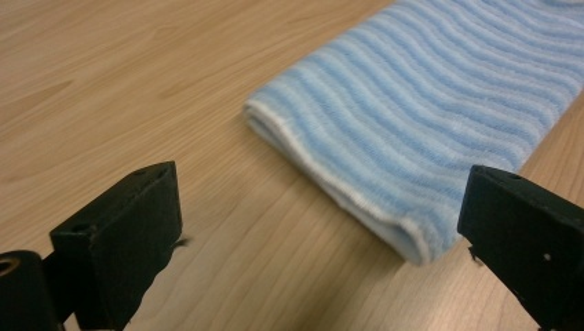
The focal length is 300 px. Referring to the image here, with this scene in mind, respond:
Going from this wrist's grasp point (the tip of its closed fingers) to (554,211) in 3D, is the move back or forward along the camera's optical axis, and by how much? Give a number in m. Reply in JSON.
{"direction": "back", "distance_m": 0.050}

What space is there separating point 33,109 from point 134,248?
18.2cm

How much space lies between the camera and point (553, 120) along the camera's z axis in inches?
6.57

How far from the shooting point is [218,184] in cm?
16.3

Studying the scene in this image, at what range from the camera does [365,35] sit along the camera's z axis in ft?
0.628

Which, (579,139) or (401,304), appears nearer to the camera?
(401,304)

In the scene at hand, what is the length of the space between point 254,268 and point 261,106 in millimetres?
82

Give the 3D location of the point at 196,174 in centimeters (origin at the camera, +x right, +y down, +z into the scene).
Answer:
(-5.3, 0.5, 16.6)

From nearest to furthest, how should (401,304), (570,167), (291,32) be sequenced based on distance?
(401,304)
(570,167)
(291,32)

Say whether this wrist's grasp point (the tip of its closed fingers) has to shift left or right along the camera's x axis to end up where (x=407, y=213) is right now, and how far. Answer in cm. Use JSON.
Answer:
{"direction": "right", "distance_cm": 3.9}

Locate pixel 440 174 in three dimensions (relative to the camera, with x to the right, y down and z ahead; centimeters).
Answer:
(7.1, 0.4, 14.4)

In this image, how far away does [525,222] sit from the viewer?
0.069 meters

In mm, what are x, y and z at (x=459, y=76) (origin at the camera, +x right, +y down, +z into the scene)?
(105, -56, 187)

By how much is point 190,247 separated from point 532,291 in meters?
0.129

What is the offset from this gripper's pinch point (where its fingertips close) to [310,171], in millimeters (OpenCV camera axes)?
(0, -4, 40)

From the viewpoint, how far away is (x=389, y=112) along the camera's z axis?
17.0 centimetres

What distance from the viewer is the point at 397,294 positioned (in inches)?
5.35

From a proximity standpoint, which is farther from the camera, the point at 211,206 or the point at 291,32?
the point at 291,32

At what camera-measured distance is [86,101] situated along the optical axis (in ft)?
0.629

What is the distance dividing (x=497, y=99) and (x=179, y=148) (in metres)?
0.187

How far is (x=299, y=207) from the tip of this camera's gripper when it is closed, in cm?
4.7

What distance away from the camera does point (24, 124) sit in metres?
0.180

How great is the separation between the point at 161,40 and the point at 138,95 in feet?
0.192

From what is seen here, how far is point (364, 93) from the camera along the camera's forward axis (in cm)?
17.3

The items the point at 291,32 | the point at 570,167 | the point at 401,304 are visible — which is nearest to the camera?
the point at 401,304

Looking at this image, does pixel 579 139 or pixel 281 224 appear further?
pixel 579 139

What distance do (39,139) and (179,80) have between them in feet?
0.292
